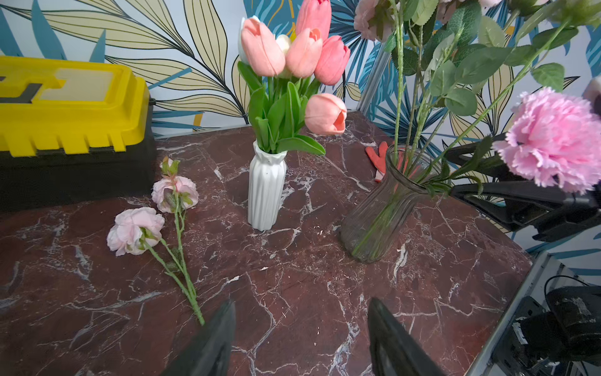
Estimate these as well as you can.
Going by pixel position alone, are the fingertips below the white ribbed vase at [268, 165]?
Yes.
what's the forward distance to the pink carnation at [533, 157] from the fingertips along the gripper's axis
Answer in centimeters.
Roughly 10.8 cm.
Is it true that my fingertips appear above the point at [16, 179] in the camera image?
No.
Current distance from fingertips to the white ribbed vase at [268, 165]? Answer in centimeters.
Roughly 24.5 cm.
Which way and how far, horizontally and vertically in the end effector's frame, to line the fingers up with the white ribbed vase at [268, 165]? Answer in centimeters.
4.9 cm left, then 2.9 cm down.
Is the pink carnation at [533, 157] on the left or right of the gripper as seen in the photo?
Right.
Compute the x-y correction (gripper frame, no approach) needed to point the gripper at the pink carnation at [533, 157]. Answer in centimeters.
19.9 cm right, then 2.9 cm up.
